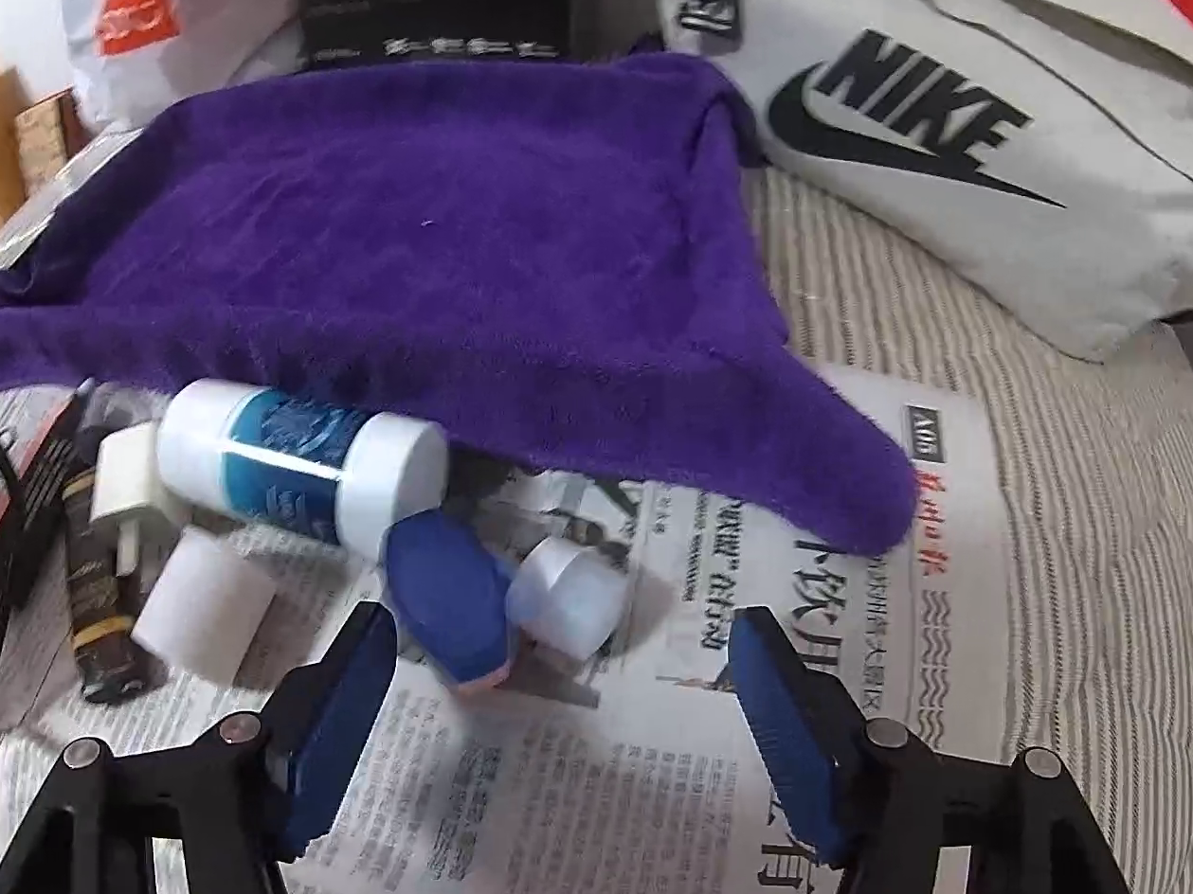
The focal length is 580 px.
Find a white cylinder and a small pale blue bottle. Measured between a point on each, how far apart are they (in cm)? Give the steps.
White cylinder: at (203, 604), depth: about 11.4 cm
Small pale blue bottle: at (568, 589), depth: about 12.7 cm
Offset in the image plane: about 8.4 cm
Depth offset = 12.7 - 11.4 = 1.3 cm
Straight-line distance = sqrt(offset in the image plane^2 + depth offset^2) = sqrt(8.4^2 + 1.3^2) = 8.5 cm
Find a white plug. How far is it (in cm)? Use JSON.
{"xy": [125, 482], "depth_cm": 12.9}
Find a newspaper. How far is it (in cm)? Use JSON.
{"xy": [597, 851], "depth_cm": 10.7}
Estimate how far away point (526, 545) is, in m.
0.151
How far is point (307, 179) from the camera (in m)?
0.244
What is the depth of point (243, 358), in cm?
15.0
